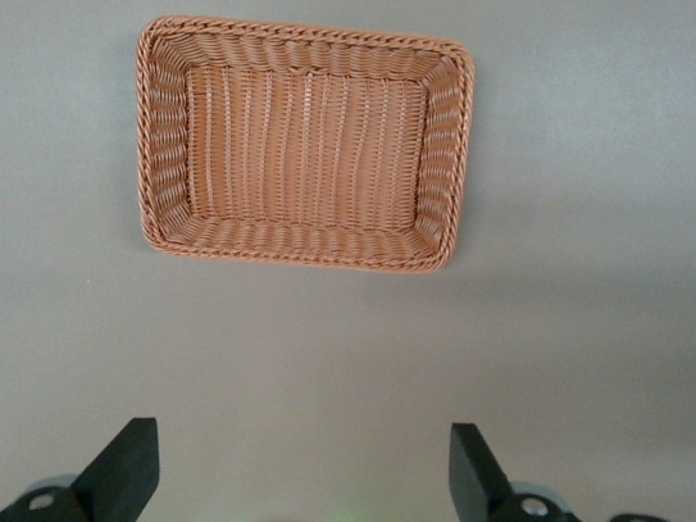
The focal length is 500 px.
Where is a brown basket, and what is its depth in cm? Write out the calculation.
Location: (299, 144)
Edge pixels: (139, 132), (466, 156)
Size in pixels = sqrt((466 - 139)**2 + (156 - 132)**2) = 328 px
True size ~ 34.3 cm
Distance = focal length * true size / size in pixels = 500 * 34.3 / 328 = 52.3 cm
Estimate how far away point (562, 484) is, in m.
0.691
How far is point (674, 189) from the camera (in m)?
0.598
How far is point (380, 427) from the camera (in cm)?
66.8
